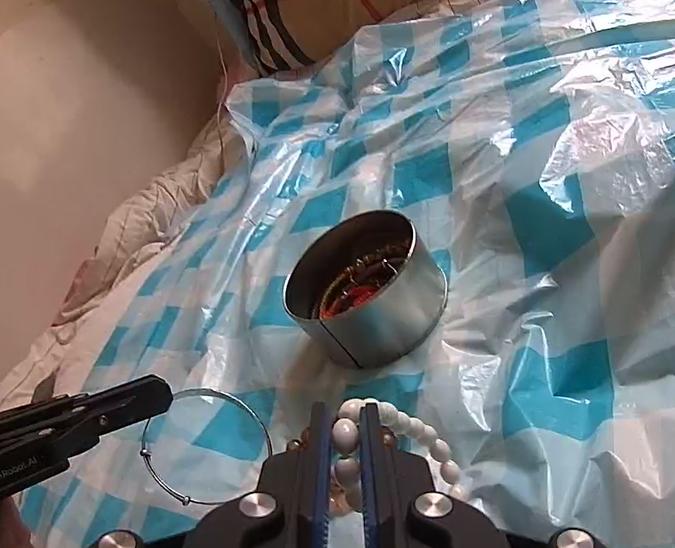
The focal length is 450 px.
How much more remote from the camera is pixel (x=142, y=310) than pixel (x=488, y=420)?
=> Approx. 34.4 cm
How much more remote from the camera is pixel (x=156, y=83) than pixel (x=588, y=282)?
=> Approx. 94.0 cm
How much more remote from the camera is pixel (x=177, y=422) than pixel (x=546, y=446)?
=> Approx. 16.0 cm
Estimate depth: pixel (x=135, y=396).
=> Approx. 20.3 cm
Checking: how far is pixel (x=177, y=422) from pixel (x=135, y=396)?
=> Approx. 12.3 cm
